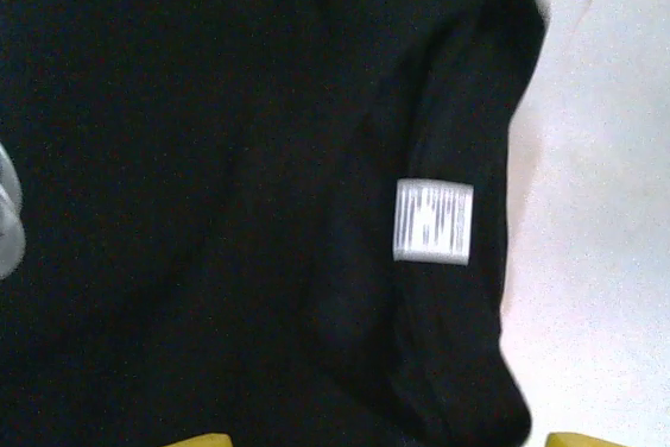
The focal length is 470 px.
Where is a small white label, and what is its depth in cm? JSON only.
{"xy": [434, 209], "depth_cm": 16.9}
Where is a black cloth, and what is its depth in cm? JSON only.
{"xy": [304, 120], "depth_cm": 16.7}
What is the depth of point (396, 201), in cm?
17.0
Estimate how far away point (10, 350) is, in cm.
14.8
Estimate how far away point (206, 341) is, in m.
0.17
